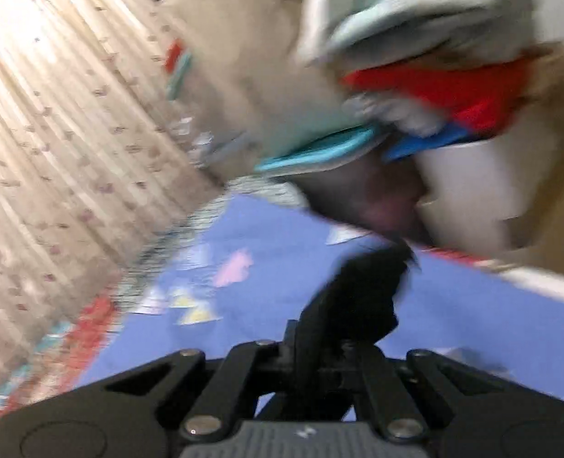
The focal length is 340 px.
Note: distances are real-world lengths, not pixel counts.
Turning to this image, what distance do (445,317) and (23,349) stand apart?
5.000 feet

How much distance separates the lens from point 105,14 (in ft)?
3.695

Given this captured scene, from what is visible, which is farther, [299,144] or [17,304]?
[17,304]

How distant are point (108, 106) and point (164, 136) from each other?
276 mm

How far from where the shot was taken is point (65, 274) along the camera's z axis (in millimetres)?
1177

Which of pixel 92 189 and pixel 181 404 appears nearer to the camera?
pixel 181 404

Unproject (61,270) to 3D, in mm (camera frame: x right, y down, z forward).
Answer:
(-896, 154, 1168)

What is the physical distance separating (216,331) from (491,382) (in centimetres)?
54.8

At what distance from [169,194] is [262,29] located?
1017 mm

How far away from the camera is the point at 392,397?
2.45 inches

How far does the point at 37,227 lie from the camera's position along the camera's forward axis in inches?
43.66

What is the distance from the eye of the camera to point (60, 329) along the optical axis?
1.129 meters

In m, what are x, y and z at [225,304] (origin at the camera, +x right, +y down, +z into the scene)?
(-0.101, 0.132, 0.586)

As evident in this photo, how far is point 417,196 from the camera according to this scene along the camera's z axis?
1.628ft

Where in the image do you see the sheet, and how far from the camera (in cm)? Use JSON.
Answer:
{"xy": [518, 332], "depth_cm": 21.8}

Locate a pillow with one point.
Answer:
(434, 9)

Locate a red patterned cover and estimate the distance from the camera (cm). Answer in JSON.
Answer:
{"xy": [83, 332], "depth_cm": 82.0}

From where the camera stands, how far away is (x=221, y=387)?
2.72 inches

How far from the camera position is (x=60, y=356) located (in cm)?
81.3

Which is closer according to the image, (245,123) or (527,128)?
(527,128)

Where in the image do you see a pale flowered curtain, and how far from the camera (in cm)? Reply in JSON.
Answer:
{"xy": [37, 136], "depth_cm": 107.0}
